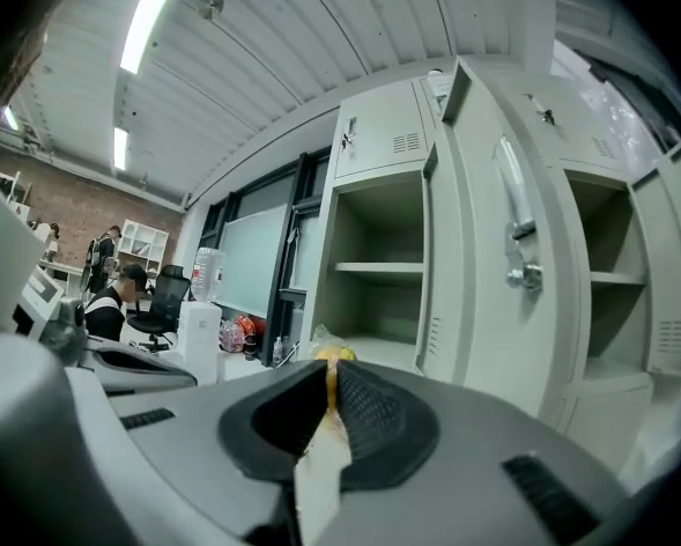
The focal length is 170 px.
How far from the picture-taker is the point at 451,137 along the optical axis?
201mm

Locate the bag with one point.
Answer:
(333,354)

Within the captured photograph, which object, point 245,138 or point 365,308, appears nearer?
point 365,308

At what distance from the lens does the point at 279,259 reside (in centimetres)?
147.9

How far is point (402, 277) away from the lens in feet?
1.512

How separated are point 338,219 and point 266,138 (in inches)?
76.68

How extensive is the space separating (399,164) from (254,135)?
7.659ft

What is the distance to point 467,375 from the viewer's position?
144mm

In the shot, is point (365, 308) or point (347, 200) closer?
point (347, 200)

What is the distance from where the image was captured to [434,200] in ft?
1.009

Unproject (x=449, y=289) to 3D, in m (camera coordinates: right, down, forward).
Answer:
(0.148, 0.023, 0.217)

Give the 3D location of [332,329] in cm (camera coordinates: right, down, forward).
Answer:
(-2.3, 16.5, 49.8)

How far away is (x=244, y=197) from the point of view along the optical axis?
96.16 inches

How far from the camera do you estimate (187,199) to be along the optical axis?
293.8 cm

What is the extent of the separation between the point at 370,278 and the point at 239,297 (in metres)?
1.900

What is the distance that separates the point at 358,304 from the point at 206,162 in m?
3.226

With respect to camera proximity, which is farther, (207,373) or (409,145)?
(207,373)

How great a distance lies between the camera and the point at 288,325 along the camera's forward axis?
1544 millimetres
